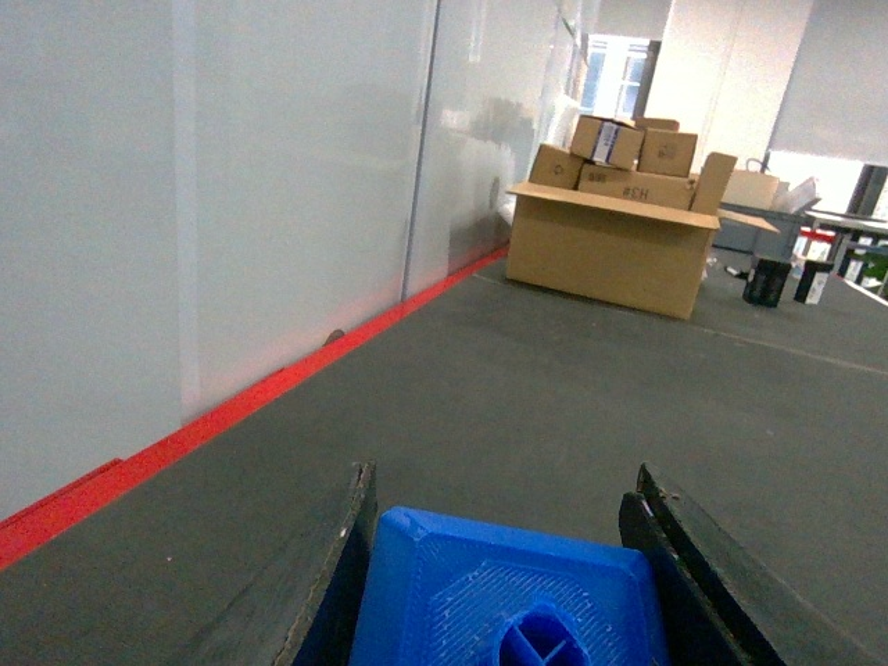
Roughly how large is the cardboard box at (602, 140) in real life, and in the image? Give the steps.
Real span ≈ 15.5 cm
Endpoints: (575, 134), (640, 150)
Span in pixels = √((640 − 575)² + (150 − 134)²) = 67 px
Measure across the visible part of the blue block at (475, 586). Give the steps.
Real span ≈ 3.9 cm
Endpoints: (366, 586), (652, 586)
Span in pixels = 652 − 366 = 286 px
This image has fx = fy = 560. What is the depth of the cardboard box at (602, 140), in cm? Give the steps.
Depth = focal length × real span ÷ span in pixels = 560 × 15.5 ÷ 67 = 129.6 cm
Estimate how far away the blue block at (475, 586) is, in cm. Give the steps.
Depth = focal length × real span ÷ span in pixels = 560 × 3.9 ÷ 286 = 7.6 cm
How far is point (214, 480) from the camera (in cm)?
53.1
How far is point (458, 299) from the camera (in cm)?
124.3
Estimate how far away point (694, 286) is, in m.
1.291
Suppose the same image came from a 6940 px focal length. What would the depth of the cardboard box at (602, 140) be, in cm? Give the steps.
Depth = focal length × real span ÷ span in pixels = 6940 × 15.5 ÷ 67 = 1605.5 cm
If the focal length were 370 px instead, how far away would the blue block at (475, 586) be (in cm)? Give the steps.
Depth = focal length × real span ÷ span in pixels = 370 × 3.9 ÷ 286 = 5.0 cm
